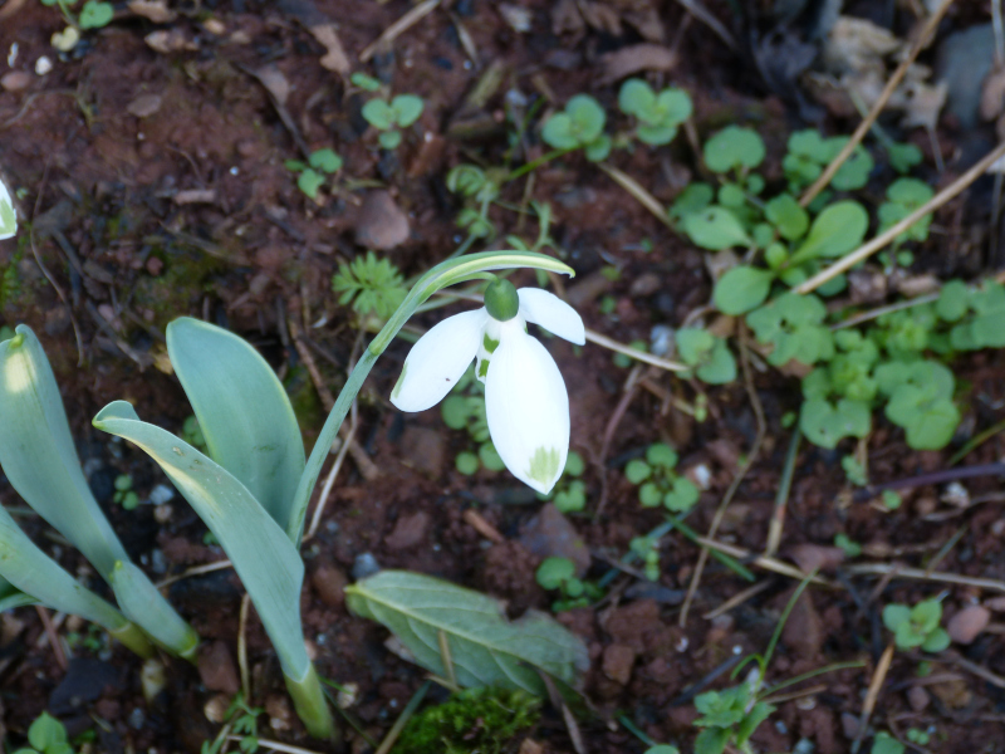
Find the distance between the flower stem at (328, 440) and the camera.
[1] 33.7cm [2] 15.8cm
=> 2
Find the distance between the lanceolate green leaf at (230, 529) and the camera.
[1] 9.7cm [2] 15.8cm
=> 2
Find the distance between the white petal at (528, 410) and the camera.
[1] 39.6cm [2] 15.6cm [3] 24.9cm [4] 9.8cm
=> 2
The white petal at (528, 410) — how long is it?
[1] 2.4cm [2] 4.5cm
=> 1
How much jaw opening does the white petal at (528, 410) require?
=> 1.1cm.
